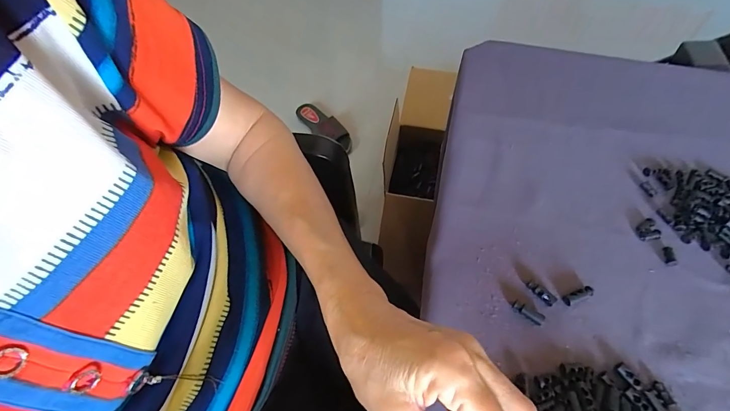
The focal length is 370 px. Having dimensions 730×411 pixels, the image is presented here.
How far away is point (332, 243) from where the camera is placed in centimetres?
25.7

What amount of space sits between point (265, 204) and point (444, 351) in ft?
0.62

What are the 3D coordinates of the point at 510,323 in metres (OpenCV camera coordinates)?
(0.117, 0.094, 0.292)

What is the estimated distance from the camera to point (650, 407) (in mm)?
256

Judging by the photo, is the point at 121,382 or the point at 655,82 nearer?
the point at 121,382

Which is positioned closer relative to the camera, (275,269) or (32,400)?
(32,400)

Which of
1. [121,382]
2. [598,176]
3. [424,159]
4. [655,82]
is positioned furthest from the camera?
[424,159]

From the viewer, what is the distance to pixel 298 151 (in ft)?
1.07

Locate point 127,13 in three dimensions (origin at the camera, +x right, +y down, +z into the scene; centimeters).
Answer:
(-13.5, -11.0, 21.1)

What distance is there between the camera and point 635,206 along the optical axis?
0.34 metres

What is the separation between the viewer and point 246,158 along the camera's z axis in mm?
308

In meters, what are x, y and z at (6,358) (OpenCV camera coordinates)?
(-0.170, 0.073, 0.176)

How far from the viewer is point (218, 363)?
0.28m

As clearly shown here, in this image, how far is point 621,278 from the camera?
0.31 meters

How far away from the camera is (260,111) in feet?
1.06

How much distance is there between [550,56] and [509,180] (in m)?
0.21

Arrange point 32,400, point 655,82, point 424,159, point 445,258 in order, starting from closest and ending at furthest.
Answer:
point 32,400, point 445,258, point 655,82, point 424,159

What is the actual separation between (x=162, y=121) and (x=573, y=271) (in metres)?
0.33

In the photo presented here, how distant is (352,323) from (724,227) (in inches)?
13.77

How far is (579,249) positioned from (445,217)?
0.12 metres

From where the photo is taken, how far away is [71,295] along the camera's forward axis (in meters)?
0.19

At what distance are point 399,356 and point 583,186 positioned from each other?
0.27 metres

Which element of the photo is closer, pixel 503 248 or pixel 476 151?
pixel 503 248
